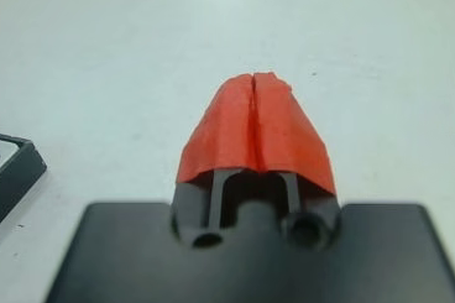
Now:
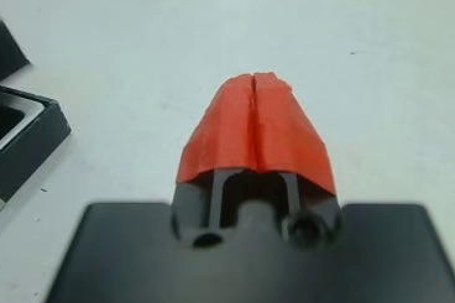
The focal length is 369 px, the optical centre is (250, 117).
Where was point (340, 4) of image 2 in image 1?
[304, 29]
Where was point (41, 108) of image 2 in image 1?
[16, 148]
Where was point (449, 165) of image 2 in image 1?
[405, 173]
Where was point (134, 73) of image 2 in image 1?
[108, 108]
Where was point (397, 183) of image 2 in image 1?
[356, 194]
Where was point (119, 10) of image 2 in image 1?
[94, 50]
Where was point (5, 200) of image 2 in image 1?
out of view
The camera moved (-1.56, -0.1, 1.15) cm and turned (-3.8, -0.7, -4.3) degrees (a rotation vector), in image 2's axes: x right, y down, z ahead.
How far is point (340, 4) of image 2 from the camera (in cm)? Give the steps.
Match in image 1: (304, 29)
Lens distortion: small
With the camera's turn undone = (304, 29) rotated by (3.8, 0.7, 4.3) degrees = (317, 7)
Disparity in x = 317 - 340 = -23 px
Pixels from centre = 317 - 250 = 67 px
Depth = (focal length · move right - pixels from centre · move ahead) / disparity = (369 · (-1.56) - 67 · 1.15) / (-23) = (-575.64 - 77.05) / (-23) = -652.69 / (-23) = 28.4 cm
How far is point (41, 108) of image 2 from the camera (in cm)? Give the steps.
Match in image 1: (16, 148)
Lens distortion: small
With the camera's turn undone = (16, 148) rotated by (3.8, 0.7, 4.3) degrees = (22, 106)
Disparity in x = 22 - 41 = -19 px
Pixels from centre = 22 - 250 = -228 px
Depth = (focal length · move right - pixels from centre · move ahead) / disparity = (369 · (-1.56) - (-228) · 1.15) / (-19) = (-575.64 - (-262.2)) / (-19) = -313.44 / (-19) = 16.5 cm
